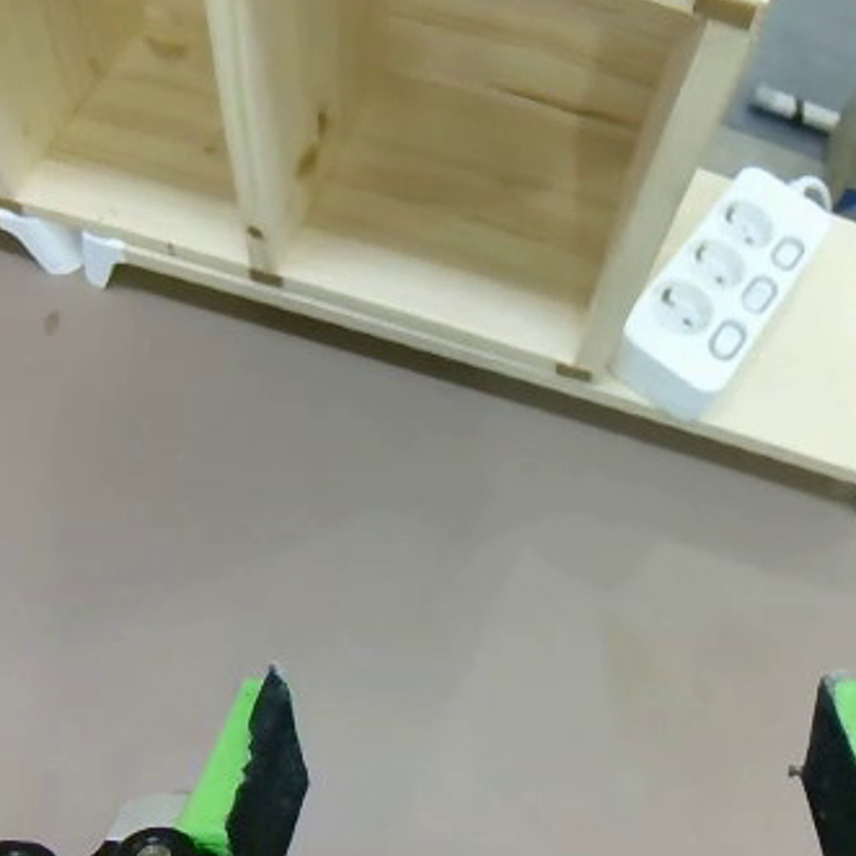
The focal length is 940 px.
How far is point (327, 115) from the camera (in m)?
0.521
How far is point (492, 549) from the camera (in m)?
0.555
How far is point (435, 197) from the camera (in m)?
0.568
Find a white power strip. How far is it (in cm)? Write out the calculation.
Pixel: (702, 316)
Endpoints: (678, 251), (771, 316)
Size in pixels = √((771 - 678)² + (316 - 251)²) = 113 px
Real size ≈ 7.0 cm
Depth = focal length × real size / size in pixels = 940 × 7.0 / 113 = 58.2 cm
